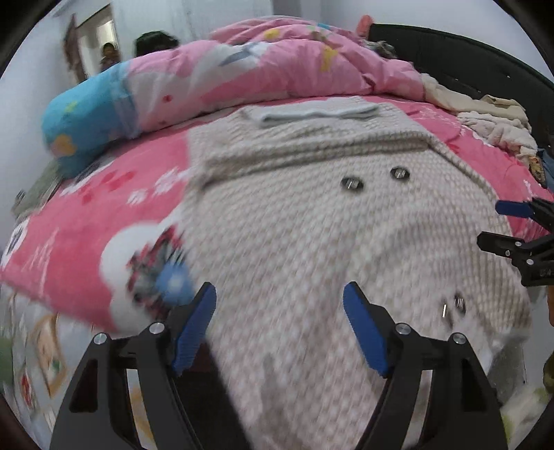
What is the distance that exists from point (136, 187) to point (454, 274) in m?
0.41

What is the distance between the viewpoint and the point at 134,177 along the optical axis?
303 mm

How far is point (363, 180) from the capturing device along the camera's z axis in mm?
207

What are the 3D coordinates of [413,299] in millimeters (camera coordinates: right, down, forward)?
(98, 47, 125)

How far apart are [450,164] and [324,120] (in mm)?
207

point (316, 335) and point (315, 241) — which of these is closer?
point (316, 335)

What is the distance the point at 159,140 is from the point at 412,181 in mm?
507

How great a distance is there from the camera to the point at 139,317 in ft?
0.58

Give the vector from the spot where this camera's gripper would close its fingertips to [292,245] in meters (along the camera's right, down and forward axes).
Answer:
(0.013, -0.024, 0.044)

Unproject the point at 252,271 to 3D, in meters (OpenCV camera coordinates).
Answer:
(-0.020, 0.032, 0.171)

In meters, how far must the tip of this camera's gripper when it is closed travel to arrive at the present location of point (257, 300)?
0.04

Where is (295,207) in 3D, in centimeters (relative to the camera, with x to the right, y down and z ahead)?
(1.7, -2.4, 19.4)

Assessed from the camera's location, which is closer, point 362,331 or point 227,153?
point 362,331

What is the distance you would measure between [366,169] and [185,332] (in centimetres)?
23.2

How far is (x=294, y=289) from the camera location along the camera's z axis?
6.31 inches

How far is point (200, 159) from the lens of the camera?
0.26m

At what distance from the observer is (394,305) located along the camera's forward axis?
0.417ft

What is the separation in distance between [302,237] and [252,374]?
11.6 centimetres

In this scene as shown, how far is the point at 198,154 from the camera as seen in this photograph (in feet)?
0.88

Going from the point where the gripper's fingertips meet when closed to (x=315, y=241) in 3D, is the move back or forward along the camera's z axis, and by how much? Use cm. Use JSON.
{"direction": "forward", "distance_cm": 3.9}

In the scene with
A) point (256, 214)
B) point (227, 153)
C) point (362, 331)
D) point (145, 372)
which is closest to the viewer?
point (145, 372)

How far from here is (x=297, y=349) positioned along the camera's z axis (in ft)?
0.44

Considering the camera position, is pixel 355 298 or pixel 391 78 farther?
pixel 391 78

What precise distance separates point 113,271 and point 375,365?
249 mm

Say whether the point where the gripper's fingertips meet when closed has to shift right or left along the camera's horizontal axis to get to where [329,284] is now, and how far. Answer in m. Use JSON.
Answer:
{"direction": "right", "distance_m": 0.040}

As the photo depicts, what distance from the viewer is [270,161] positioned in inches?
9.43

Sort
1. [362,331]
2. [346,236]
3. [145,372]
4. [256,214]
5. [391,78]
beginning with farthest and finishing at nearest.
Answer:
[391,78] → [256,214] → [346,236] → [362,331] → [145,372]
